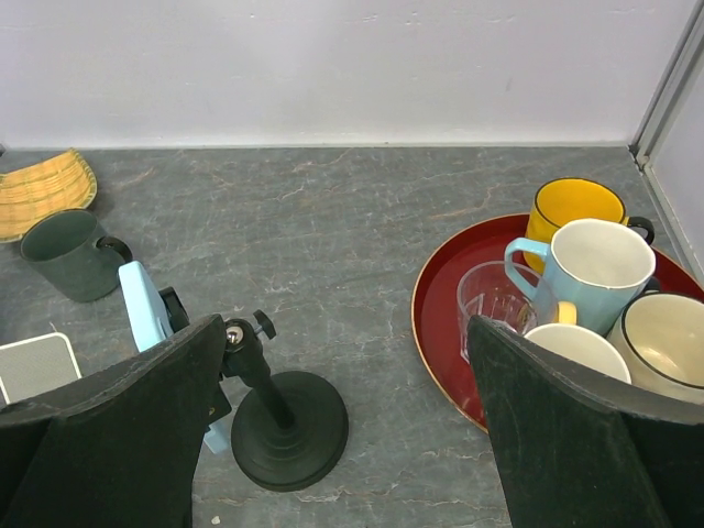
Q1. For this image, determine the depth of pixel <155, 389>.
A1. 9.7 centimeters

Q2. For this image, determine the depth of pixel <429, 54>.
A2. 61.7 centimeters

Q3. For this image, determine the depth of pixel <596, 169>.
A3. 61.3 centimeters

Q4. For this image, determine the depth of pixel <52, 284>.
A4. 52.3 centimeters

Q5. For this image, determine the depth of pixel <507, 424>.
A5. 11.2 centimeters

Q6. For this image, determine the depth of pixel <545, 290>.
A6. 39.6 centimeters

